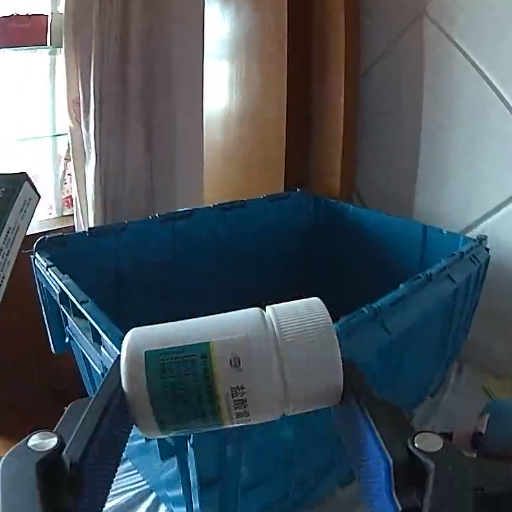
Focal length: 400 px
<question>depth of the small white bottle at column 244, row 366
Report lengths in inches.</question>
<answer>Approximately 3.8 inches.</answer>
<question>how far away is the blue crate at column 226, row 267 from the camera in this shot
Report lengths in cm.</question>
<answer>71.3 centimetres.</answer>
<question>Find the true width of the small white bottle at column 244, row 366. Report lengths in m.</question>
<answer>Something like 0.029 metres.</answer>
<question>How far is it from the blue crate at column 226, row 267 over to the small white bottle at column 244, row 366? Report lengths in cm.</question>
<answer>Roughly 61.8 centimetres in a straight line.</answer>
